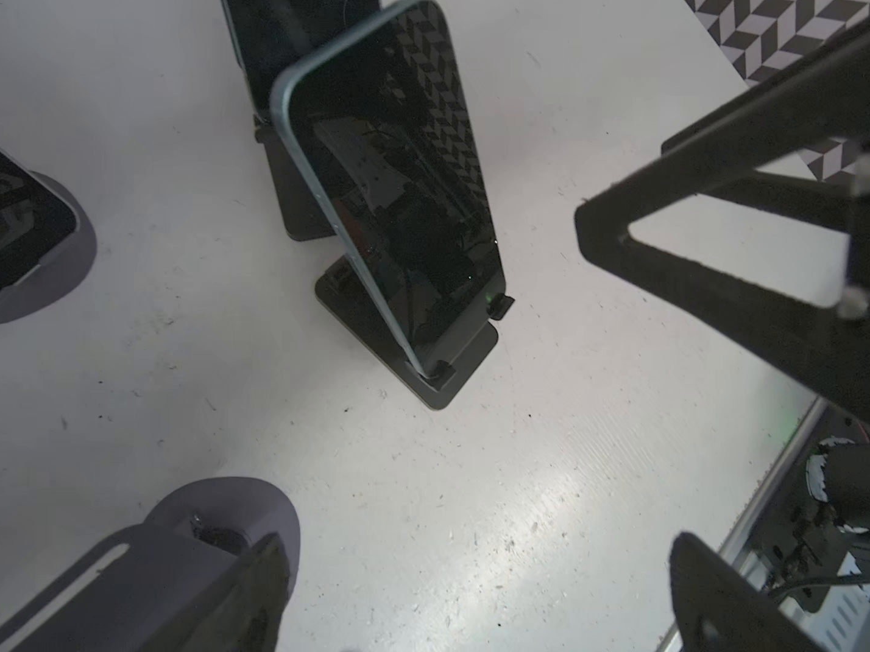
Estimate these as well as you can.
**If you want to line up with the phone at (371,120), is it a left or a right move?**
Left.

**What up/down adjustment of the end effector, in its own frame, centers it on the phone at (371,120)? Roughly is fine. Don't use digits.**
Eight centimetres up.

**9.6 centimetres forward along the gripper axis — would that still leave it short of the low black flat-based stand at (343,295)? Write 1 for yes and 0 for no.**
1

